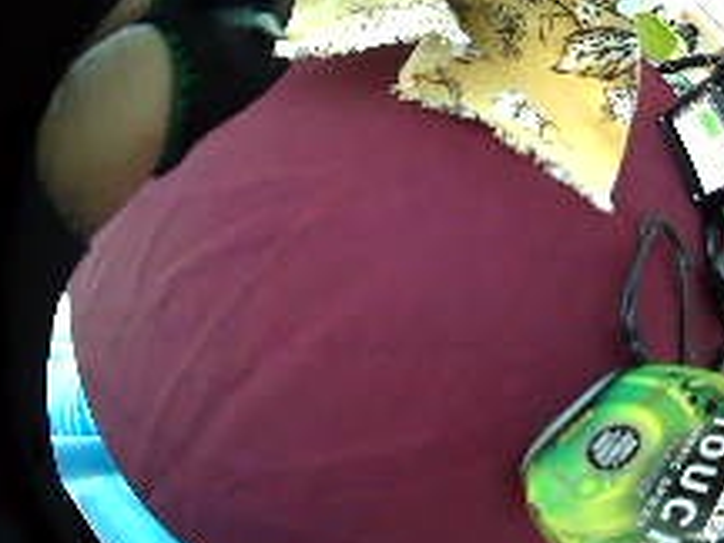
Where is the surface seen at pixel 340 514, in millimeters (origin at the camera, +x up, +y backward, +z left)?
(-123, -106, 21)

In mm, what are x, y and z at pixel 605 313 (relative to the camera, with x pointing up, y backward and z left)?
(-23, -116, -141)

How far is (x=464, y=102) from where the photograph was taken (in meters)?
0.163

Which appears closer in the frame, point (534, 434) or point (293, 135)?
point (534, 434)

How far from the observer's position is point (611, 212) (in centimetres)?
13.3

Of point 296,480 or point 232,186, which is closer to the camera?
point 296,480

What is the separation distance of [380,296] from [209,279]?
0.324 ft

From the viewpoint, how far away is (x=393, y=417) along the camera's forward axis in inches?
4.63

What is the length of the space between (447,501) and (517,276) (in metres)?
0.127

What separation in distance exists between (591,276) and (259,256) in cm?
19.2

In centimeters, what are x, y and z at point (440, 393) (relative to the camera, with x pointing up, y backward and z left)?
(-5.9, -11.9, -3.6)

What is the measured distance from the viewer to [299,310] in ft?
0.444

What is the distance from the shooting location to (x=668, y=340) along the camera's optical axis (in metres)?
0.101

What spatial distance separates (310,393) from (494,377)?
9.1 centimetres

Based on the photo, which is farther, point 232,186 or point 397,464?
point 232,186

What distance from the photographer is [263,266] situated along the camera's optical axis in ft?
0.472

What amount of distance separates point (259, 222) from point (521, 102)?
202 mm

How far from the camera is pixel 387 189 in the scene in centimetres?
15.2

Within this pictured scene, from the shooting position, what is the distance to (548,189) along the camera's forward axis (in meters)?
0.143

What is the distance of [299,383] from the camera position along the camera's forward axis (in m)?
0.126

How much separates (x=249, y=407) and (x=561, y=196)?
0.221 m
